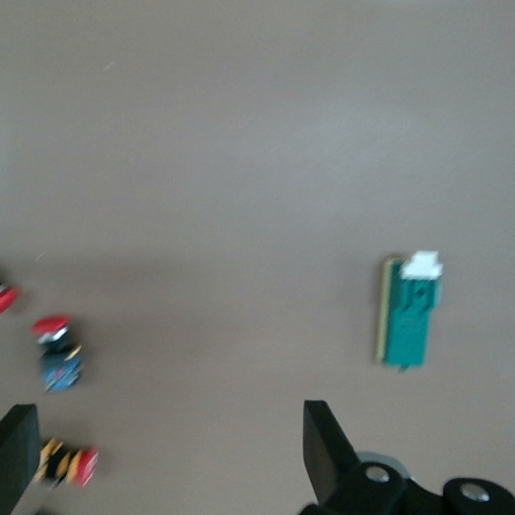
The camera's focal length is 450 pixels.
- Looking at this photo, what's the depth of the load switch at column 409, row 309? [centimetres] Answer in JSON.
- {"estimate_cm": 48.7}
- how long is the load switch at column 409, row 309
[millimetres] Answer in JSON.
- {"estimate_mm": 133}
